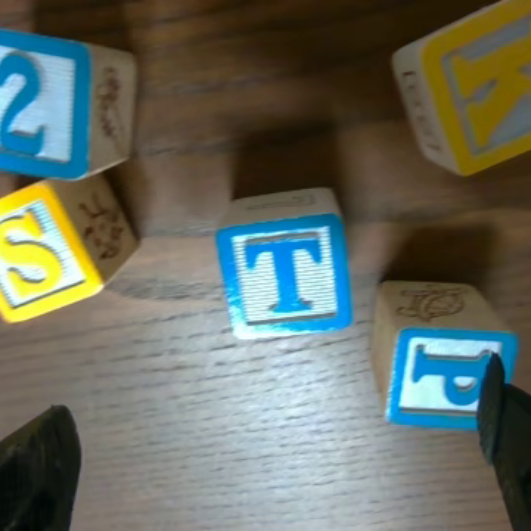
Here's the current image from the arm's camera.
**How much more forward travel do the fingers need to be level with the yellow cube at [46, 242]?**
33 mm

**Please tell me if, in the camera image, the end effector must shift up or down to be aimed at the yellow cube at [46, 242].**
Up

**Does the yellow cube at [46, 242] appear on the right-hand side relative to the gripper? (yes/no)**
No

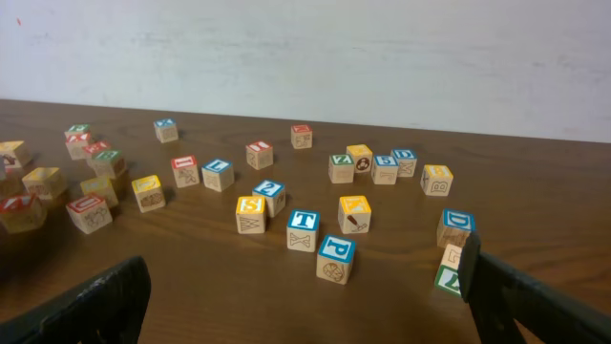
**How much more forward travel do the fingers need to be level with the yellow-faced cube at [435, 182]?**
291 mm

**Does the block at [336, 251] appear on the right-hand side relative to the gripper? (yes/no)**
Yes

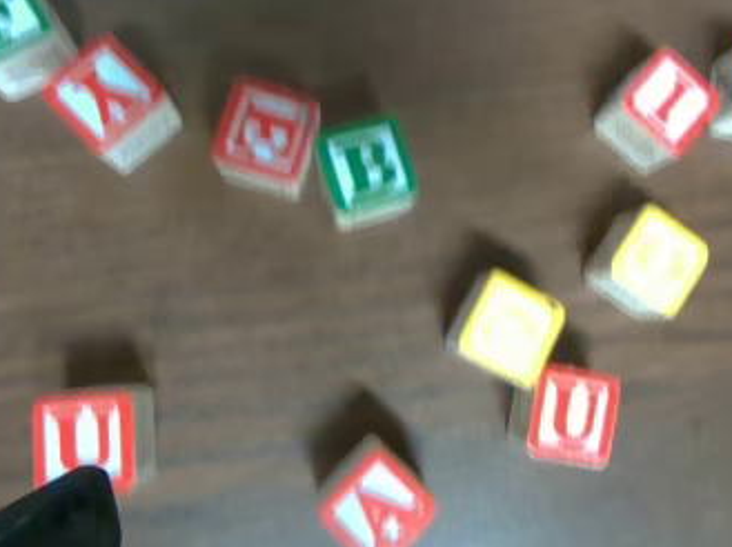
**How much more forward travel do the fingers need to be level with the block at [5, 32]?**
173 mm

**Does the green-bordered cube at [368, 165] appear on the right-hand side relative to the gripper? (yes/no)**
No

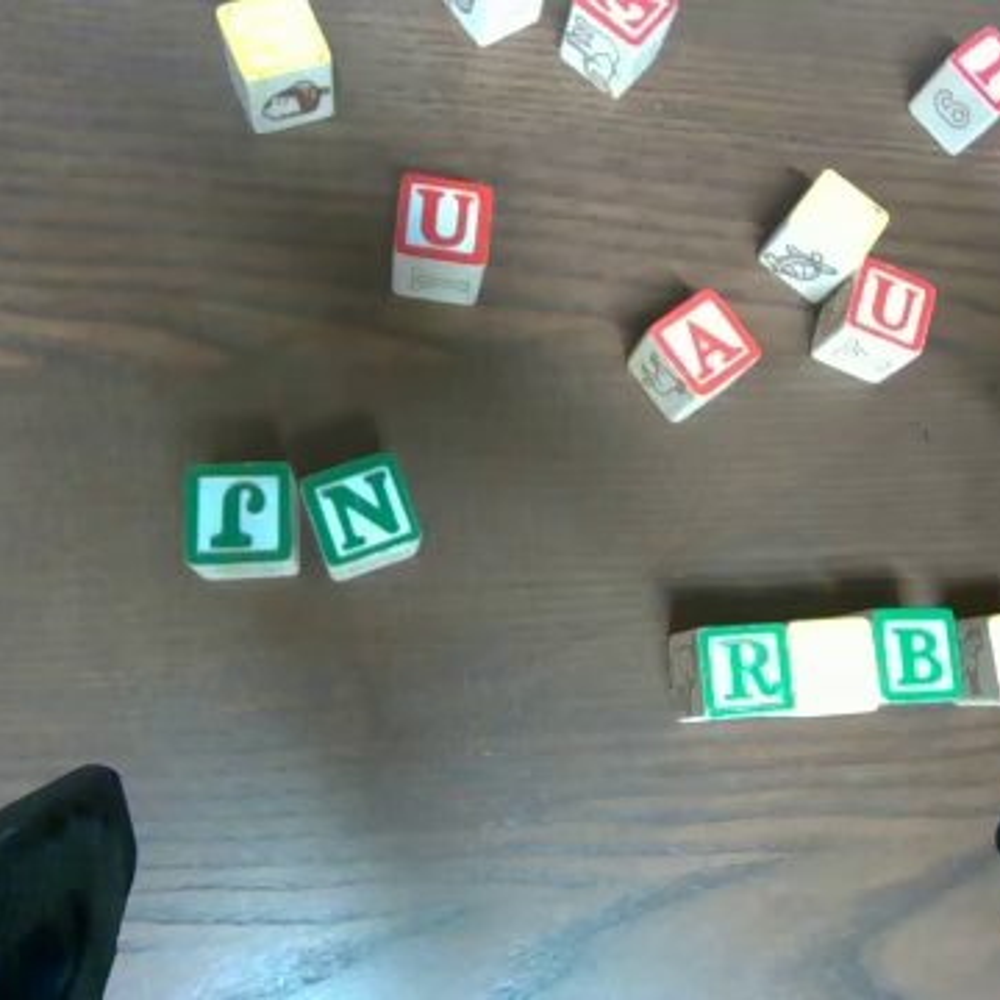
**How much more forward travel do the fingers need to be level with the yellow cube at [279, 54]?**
259 mm

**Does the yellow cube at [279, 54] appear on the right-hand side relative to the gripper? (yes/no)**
No

